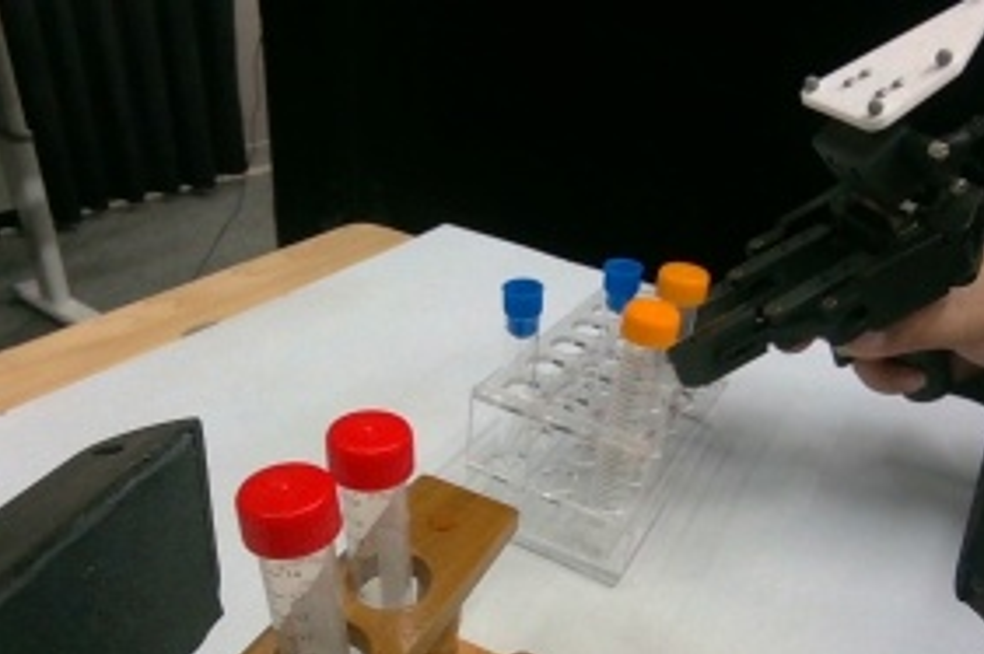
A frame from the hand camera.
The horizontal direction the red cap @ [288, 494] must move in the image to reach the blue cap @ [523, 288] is right.
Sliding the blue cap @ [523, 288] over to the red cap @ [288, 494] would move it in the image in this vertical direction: down.
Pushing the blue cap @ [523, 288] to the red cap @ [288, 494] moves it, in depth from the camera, closer
